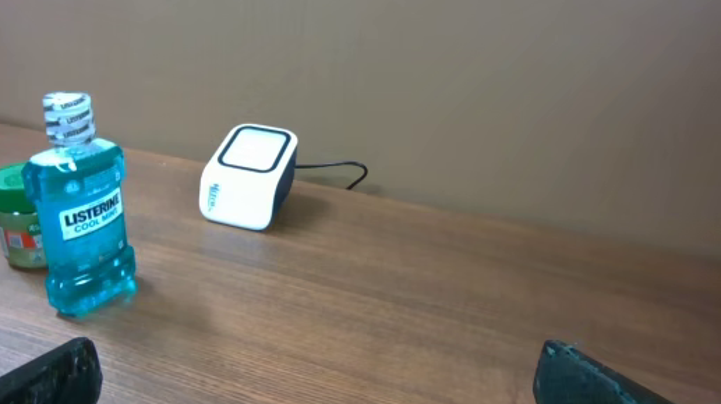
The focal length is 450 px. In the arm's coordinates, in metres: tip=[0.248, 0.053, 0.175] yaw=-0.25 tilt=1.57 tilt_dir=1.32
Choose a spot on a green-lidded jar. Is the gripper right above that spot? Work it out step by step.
Green-lidded jar: pixel (17, 222)
Spot straight below the gripper: below the image
Error right in the image ≈ -0.251 m
Error up in the image ≈ 0.270 m
Image right, in the arm's axes = (cos(yaw), sin(yaw)) = (cos(-0.25), sin(-0.25)) = (0.969, -0.247)
Image up, in the arm's axes = (-sin(yaw), cos(yaw)) = (0.247, 0.969)
Move = error right * image right + error up * image up = -0.251 * (0.969, -0.247) + 0.270 * (0.247, 0.969) = (-0.177, 0.324) m
Target = tip + move = (0.248, 0.053) + (-0.177, 0.324) = (0.071, 0.377) m
Distance to move = sqrt((-0.177)^2 + 0.324^2) = 0.369 m
Lined up (within 0.02 m)? 0.369 >= 0.02, so no
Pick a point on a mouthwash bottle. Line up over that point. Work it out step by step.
Mouthwash bottle: pixel (73, 174)
Spot straight below the gripper: below the image
Error right in the image ≈ -0.172 m
Error up in the image ≈ 0.226 m
Image right, in the arm's axes = (cos(yaw), sin(yaw)) = (cos(-0.25), sin(-0.25)) = (0.969, -0.247)
Image up, in the arm's axes = (-sin(yaw), cos(yaw)) = (0.247, 0.969)
Move = error right * image right + error up * image up = -0.172 * (0.969, -0.247) + 0.226 * (0.247, 0.969) = (-0.111, 0.261) m
Target = tip + move = (0.248, 0.053) + (-0.111, 0.261) = (0.137, 0.314) m
Distance to move = sqrt((-0.111)^2 + 0.261^2) = 0.284 m
Lined up before the move (within 0.02 m)? 0.284 >= 0.02, so no
